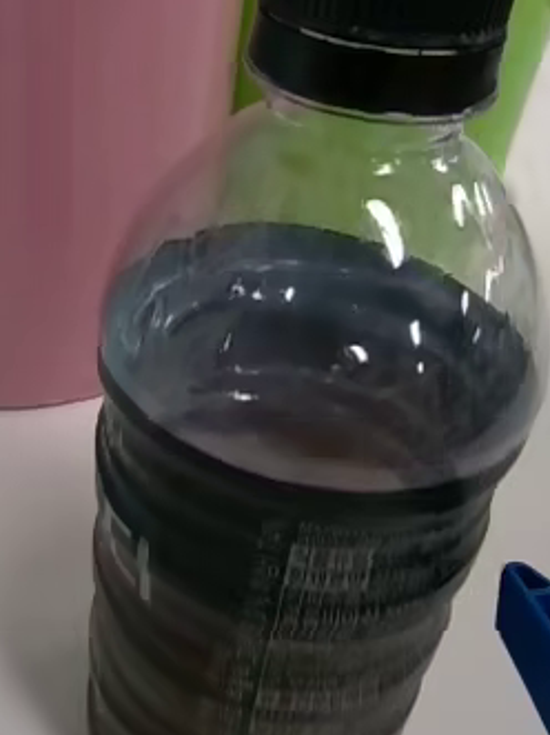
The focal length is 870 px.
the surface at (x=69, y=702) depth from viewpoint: 21.1 cm
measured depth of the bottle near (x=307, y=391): 11.3 cm
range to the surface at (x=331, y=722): 14.9 cm
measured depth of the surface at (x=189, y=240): 12.2 cm
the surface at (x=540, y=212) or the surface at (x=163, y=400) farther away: The surface at (x=540, y=212)
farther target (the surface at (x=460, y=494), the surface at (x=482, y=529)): The surface at (x=482, y=529)
